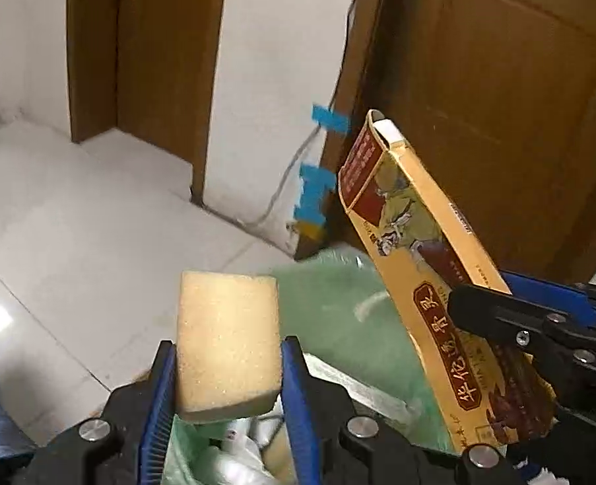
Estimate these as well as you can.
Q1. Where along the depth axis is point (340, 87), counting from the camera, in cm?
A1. 115.4 cm

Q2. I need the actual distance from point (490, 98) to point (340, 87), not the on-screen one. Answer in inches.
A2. 19.5 in

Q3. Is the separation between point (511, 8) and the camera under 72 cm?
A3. No

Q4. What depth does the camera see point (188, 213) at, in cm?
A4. 164.6 cm

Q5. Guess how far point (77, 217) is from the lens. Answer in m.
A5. 1.477 m

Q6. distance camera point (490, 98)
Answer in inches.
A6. 45.2 in

